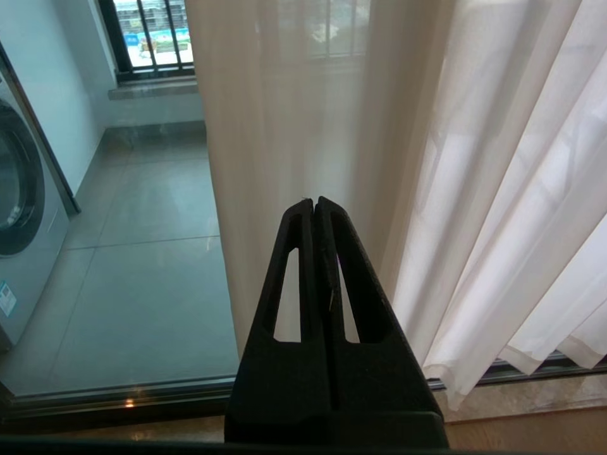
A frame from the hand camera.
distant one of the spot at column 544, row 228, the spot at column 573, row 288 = spot at column 573, row 288
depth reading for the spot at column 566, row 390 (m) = 1.042
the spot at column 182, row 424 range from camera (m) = 0.812
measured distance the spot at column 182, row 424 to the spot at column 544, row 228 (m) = 0.757
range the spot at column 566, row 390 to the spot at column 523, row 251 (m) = 0.598
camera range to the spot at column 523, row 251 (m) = 0.680
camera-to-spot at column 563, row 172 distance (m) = 0.579
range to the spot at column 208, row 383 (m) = 0.831
